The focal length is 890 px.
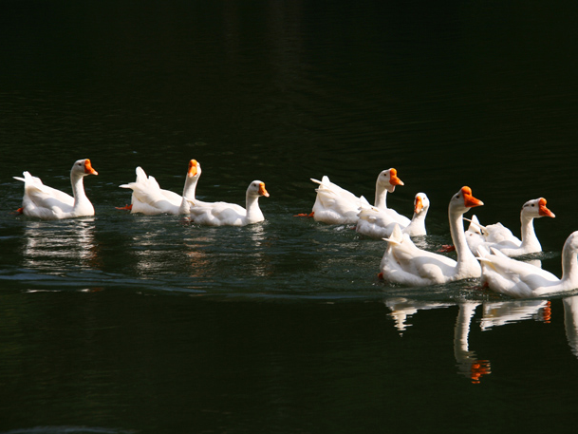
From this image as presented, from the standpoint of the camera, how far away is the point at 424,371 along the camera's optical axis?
885 cm

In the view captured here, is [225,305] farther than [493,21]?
No

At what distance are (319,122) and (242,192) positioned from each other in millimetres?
7602

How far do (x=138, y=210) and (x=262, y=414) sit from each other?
31.7 feet

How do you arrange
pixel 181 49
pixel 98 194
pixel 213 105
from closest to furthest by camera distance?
1. pixel 98 194
2. pixel 213 105
3. pixel 181 49

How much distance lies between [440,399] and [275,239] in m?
7.12

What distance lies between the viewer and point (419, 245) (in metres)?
14.3

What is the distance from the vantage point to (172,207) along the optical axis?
56.2 ft

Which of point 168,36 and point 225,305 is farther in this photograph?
point 168,36

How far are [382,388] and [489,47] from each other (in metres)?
32.6

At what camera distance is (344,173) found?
1997cm

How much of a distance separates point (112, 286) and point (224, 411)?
4.62 metres

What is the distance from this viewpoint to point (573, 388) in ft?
27.3

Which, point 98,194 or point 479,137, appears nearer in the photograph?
point 98,194

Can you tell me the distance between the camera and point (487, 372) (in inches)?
344

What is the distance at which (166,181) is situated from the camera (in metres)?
20.0

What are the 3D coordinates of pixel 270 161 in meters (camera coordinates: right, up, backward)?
(-0.43, 1.31, -21.23)

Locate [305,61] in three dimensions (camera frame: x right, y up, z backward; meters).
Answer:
(0.70, 6.76, -38.71)

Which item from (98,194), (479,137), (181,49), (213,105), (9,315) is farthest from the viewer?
(181,49)

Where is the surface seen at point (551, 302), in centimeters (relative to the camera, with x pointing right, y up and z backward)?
(323, -105, -1092)

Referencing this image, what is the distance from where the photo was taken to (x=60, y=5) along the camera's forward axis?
71938mm

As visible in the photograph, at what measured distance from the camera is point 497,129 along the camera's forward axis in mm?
23303

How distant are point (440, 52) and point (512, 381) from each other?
3139 centimetres
